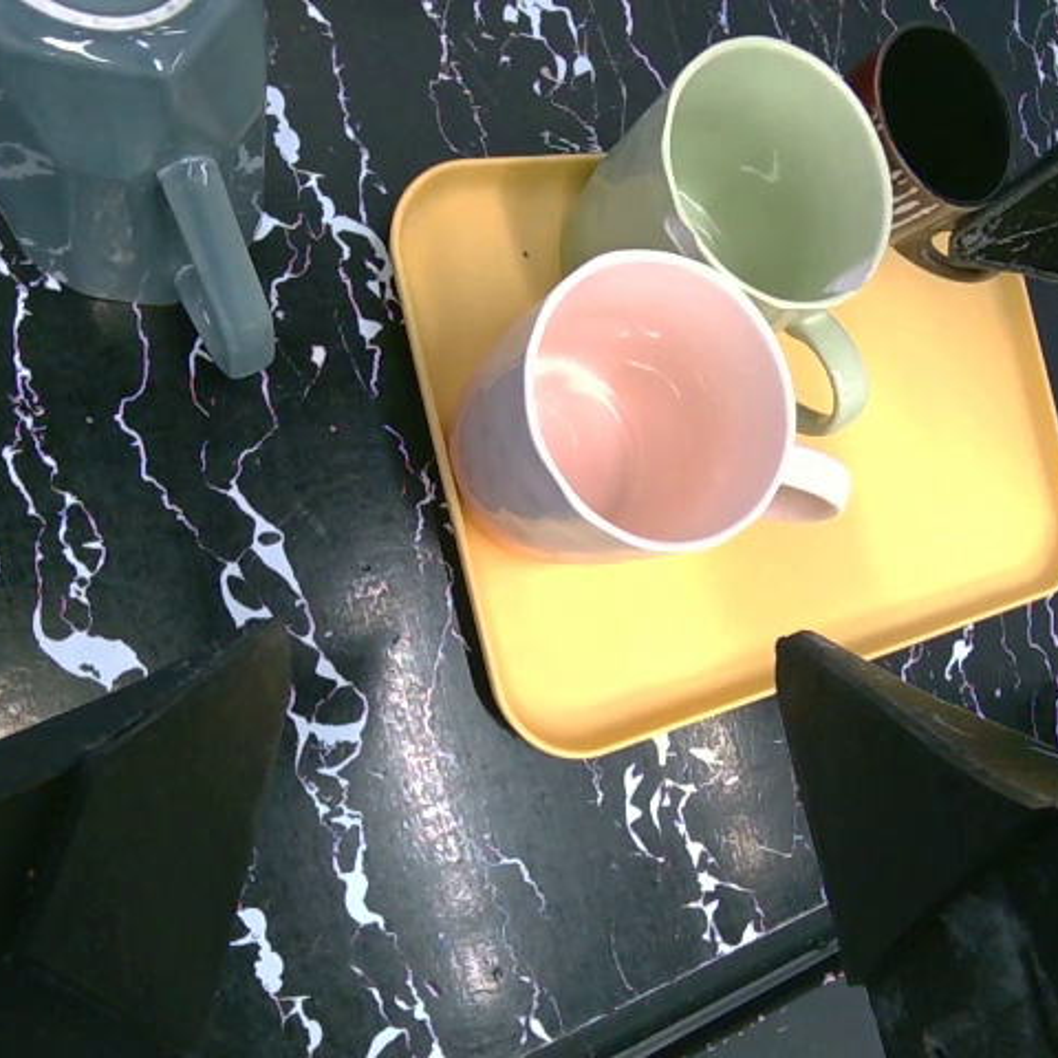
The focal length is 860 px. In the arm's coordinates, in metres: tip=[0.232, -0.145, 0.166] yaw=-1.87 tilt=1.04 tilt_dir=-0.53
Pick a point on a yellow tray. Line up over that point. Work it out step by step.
Yellow tray: pixel (957, 530)
Going straight down, the gripper lands at: (368, 646)
Error right in the image ≈ 0.268 m
Error up in the image ≈ 0.057 m
Image right, in the arm's axes = (cos(yaw), sin(yaw)) = (cos(-1.87), sin(-1.87)) = (-0.295, -0.956)
Image up, in the arm's axes = (-sin(yaw), cos(yaw)) = (0.956, -0.295)
Move = error right × image right + error up × image up = 0.268 × (-0.295, -0.956) + 0.057 × (0.956, -0.295) = (-0.025, -0.273) m
Goal = tip + move = (0.232, -0.145) + (-0.025, -0.273) = (0.207, -0.418) m
Distance to move = √((-0.025)² + (-0.273)²) = 0.274 m
Lined up before moving (within 0.02 m)? 0.274 ≥ 0.02, so no
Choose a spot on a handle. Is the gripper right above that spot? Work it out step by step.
Handle: pixel (219, 287)
Going straight down, the gripper lands at: (368, 646)
Error right in the image ≈ -0.056 m
Error up in the image ≈ 0.093 m
Image right, in the arm's axes = (cos(yaw), sin(yaw)) = (cos(-1.87), sin(-1.87)) = (-0.295, -0.956)
Image up, in the arm's axes = (-sin(yaw), cos(yaw)) = (0.956, -0.295)
Move = error right × image right + error up × image up = -0.056 × (-0.295, -0.956) + 0.093 × (0.956, -0.295) = (0.105, 0.026) m
Goal = tip + move = (0.232, -0.145) + (0.105, 0.026) = (0.337, -0.119) m
Distance to move = √(0.105² + 0.026²) = 0.108 m
Lined up (within 0.02 m)? 0.108 ≥ 0.02, so no
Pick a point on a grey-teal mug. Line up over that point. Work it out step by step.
Grey-teal mug: pixel (115, 111)
Going straight down, the gripper lands at: (368, 646)
Error right in the image ≈ -0.080 m
Error up in the image ≈ 0.116 m
Image right, in the arm's axes = (cos(yaw), sin(yaw)) = (cos(-1.87), sin(-1.87)) = (-0.295, -0.956)
Image up, in the arm's axes = (-sin(yaw), cos(yaw)) = (0.956, -0.295)
Move = error right × image right + error up × image up = -0.080 × (-0.295, -0.956) + 0.116 × (0.956, -0.295) = (0.134, 0.042) m
Goal = tip + move = (0.232, -0.145) + (0.134, 0.042) = (0.366, -0.103) m
Distance to move = √(0.134² + 0.042²) = 0.140 m
Lined up before moving (within 0.02 m)? 0.140 ≥ 0.02, so no
